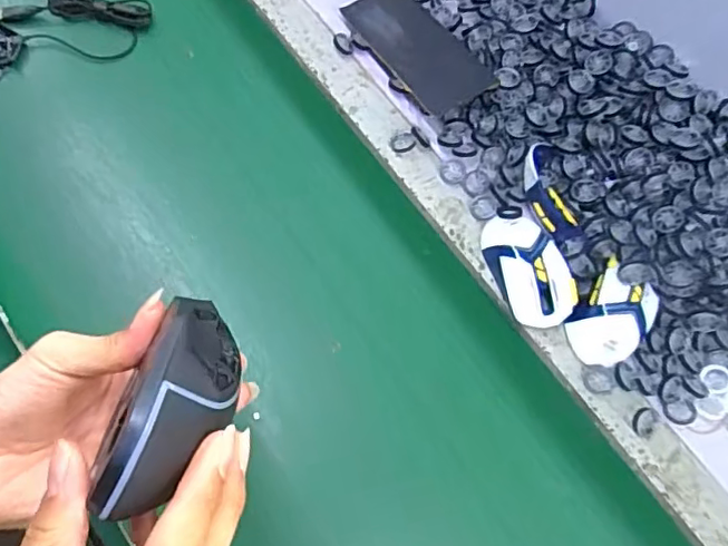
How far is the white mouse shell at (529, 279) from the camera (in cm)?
60.4
